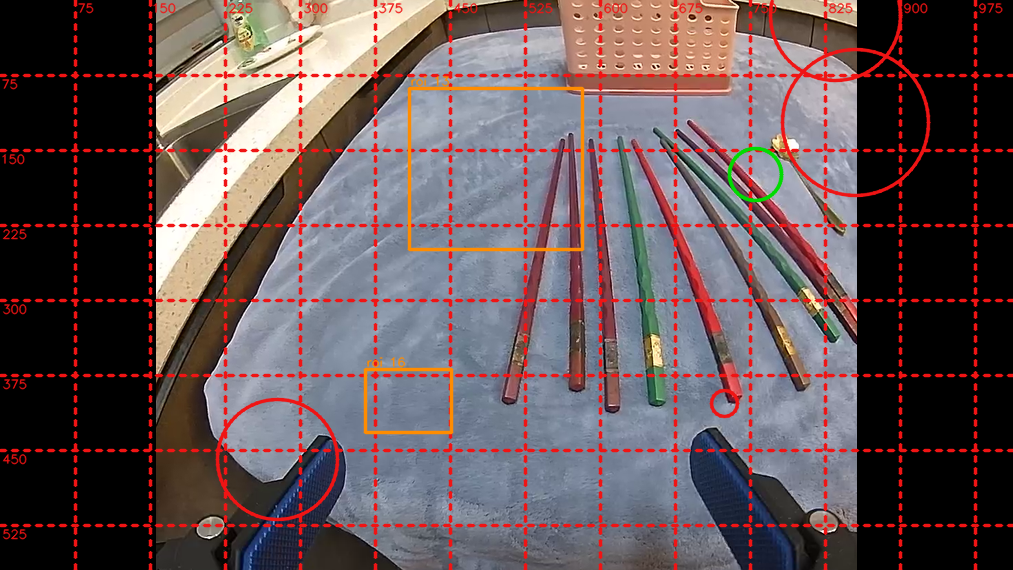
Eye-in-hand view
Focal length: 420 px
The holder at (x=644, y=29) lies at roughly 345 millimeters from the camera.
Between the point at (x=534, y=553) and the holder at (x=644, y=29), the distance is 432 millimeters.
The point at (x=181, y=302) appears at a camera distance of 270 millimeters.
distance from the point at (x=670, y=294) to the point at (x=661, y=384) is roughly 61 millimeters
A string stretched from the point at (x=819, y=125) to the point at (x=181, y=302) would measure 624 millimeters.
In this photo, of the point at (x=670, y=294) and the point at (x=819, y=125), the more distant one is the point at (x=819, y=125).
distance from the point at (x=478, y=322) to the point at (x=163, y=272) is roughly 263 millimeters
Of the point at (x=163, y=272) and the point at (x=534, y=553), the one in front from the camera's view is the point at (x=534, y=553).
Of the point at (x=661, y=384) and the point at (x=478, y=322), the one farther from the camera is the point at (x=478, y=322).
